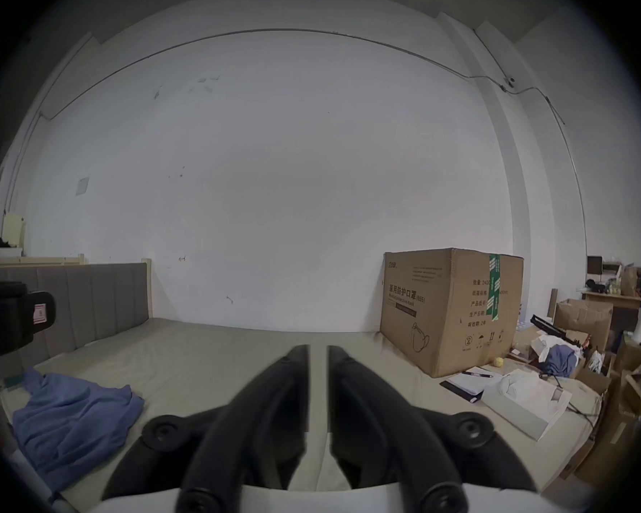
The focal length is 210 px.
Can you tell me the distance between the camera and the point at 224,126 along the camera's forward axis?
1.118 metres

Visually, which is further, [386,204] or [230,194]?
[386,204]

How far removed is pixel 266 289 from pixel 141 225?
993 millimetres

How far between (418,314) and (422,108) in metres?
1.636

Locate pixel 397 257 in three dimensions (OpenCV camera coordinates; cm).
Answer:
(41.6, 0.2, 106.2)

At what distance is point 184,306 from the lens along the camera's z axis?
1.069 metres

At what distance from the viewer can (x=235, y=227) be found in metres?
1.124

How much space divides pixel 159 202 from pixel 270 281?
3.054ft

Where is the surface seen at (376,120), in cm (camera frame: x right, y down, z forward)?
(40.9, -98.8, 124.6)

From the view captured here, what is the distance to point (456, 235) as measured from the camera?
4.274 feet

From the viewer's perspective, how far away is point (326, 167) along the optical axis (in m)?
1.196

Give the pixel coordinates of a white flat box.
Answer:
(525, 401)

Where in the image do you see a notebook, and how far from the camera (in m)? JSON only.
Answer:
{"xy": [465, 383], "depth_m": 0.513}

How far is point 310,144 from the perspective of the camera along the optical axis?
3.896 ft

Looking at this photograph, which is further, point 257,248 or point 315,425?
point 257,248

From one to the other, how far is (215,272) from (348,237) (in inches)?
32.15

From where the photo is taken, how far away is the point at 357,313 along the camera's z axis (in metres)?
1.200

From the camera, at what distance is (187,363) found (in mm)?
596
